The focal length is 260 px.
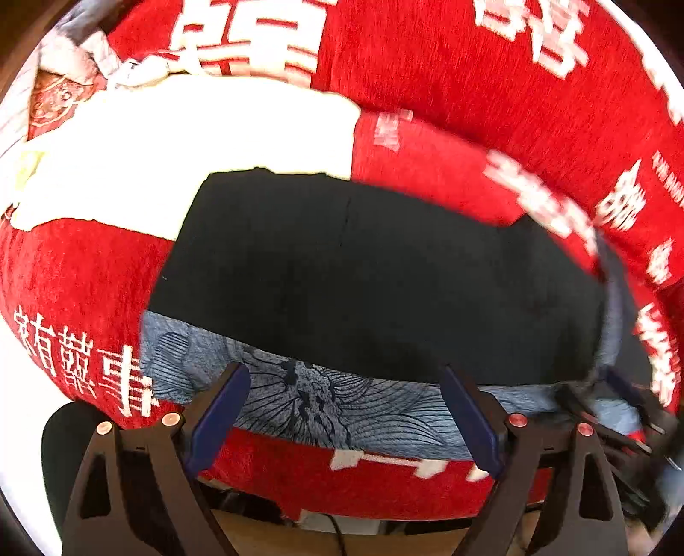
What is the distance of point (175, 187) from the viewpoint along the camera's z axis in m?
0.197

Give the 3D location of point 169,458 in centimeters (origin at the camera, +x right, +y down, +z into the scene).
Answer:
(-4.6, 4.4, 4.9)

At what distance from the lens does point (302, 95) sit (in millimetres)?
343

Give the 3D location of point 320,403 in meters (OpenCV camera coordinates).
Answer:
(-0.014, 0.066, 0.147)

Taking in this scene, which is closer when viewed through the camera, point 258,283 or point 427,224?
point 258,283

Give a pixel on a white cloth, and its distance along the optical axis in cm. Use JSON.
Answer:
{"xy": [184, 146], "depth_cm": 22.2}

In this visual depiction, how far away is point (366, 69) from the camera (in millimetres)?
331

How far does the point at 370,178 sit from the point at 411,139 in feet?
0.501

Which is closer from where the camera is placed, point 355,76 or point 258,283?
point 258,283

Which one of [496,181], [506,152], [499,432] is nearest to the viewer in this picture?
[499,432]

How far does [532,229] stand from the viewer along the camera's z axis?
0.232m

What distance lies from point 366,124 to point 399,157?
10.7cm

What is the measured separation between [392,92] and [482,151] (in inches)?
7.67

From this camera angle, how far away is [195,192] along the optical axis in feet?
0.659

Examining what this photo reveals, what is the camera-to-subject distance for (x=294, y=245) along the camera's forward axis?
0.181 m

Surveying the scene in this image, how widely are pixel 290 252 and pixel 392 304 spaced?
0.255 ft

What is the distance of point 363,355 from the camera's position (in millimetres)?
157

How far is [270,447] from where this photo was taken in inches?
5.65
